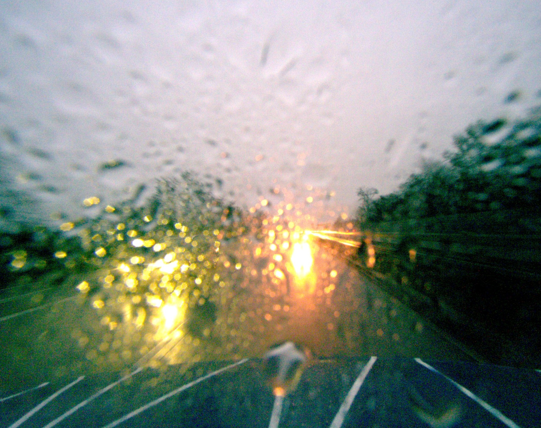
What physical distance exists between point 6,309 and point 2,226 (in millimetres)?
7295

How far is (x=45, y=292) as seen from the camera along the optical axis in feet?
27.4

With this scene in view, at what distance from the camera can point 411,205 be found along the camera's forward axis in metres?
39.4

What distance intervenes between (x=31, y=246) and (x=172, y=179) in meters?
21.3

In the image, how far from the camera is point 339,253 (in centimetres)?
1477

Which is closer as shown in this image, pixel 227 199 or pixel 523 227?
pixel 523 227

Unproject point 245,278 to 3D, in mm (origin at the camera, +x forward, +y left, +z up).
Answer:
(8788, 843, -2306)

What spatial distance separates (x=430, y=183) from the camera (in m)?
35.5

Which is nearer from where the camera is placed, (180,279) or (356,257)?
(180,279)

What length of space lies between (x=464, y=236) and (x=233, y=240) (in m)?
31.0

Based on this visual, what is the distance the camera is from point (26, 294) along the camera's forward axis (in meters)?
8.13

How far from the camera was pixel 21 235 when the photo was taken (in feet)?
41.3

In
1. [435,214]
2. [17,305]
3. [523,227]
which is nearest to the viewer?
[17,305]

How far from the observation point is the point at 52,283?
32.1 feet

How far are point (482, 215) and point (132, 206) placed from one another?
37.2m

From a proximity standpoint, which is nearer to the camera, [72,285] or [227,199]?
[72,285]

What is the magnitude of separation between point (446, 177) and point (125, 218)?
4154cm

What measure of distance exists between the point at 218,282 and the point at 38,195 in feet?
42.5

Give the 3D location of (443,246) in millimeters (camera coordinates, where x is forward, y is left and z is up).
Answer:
(5562, -4147, -781)

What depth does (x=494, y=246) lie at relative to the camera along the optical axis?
4.01 meters

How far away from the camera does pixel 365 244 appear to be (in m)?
12.8

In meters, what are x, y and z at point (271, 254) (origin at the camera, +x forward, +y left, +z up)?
(17.24, -0.17, -2.84)

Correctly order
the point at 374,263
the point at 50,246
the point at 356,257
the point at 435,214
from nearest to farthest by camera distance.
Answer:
the point at 374,263, the point at 356,257, the point at 50,246, the point at 435,214
